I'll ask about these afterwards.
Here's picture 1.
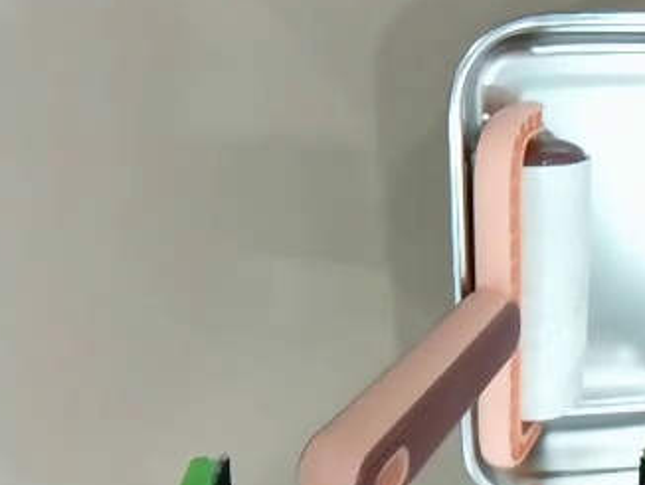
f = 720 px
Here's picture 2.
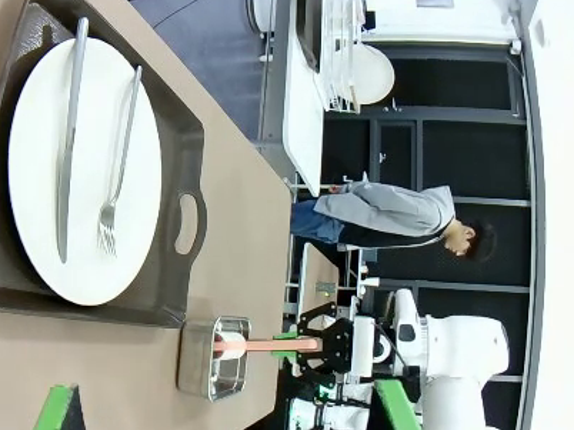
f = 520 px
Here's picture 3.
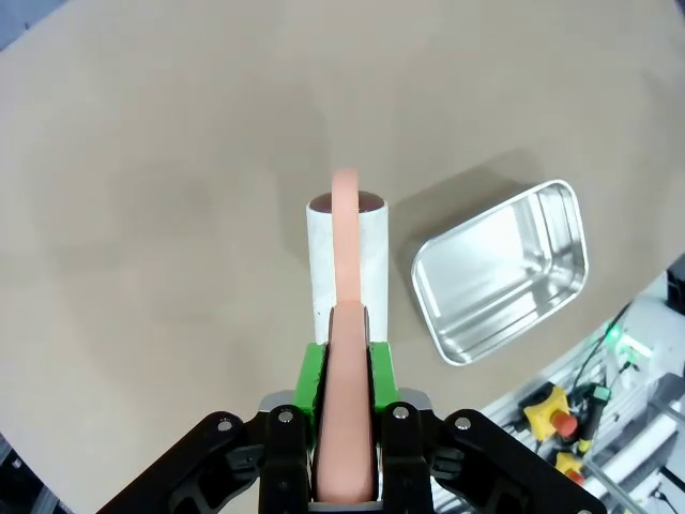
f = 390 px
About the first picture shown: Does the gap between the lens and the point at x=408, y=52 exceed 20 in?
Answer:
no
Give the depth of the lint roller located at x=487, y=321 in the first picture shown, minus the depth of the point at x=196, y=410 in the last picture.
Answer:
-5.5 in
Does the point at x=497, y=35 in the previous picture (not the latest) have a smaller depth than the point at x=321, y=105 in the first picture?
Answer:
no
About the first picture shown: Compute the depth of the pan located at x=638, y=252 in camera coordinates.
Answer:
11.0 in
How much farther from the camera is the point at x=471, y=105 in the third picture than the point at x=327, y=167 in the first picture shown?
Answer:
2.0 in
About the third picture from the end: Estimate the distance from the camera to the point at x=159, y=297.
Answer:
12.5 in
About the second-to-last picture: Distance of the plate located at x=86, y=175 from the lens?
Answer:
18.4 in
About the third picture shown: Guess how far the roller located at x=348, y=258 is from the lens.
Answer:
6.8 in
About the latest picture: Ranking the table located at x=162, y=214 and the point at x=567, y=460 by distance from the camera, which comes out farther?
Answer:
the point at x=567, y=460
